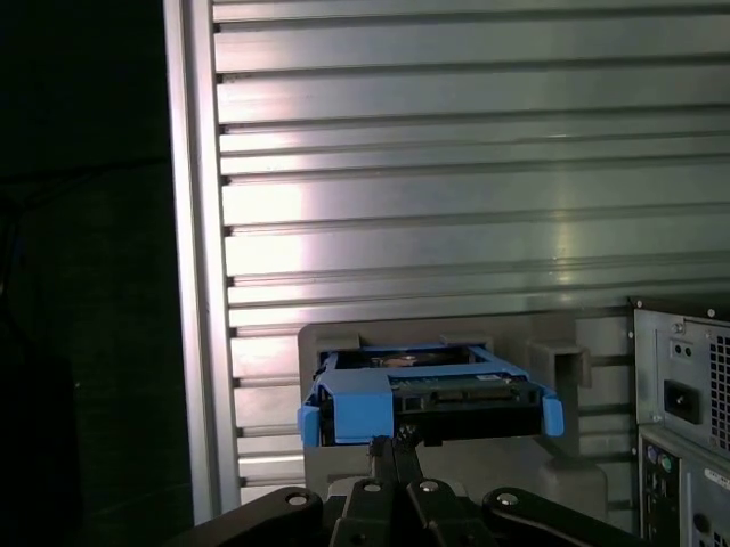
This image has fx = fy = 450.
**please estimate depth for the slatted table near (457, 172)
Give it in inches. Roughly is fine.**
14

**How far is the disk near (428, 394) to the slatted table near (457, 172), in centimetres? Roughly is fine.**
21

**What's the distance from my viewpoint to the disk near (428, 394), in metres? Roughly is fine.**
0.20

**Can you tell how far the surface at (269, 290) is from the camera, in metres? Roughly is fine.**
0.35

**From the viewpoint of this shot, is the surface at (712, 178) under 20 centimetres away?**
no

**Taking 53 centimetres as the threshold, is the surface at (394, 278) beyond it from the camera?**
no

